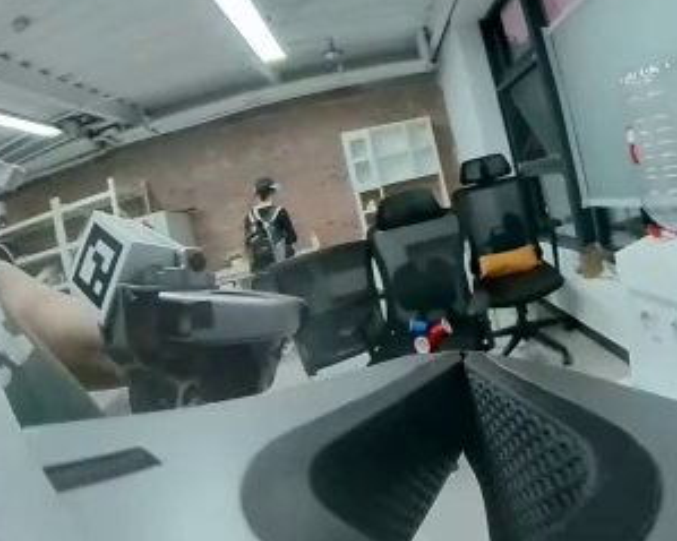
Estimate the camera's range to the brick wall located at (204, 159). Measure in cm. Looks like 406.0 centimeters.
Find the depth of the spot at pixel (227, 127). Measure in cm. It's about 396.4 centimeters away.
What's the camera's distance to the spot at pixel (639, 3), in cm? That's 78.2 centimeters.
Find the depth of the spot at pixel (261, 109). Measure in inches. The camera is 152.6 inches from the spot at pixel (261, 109).
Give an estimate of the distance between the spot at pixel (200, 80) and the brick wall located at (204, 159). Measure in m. About 0.910 meters apart.
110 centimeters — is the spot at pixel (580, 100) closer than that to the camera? no
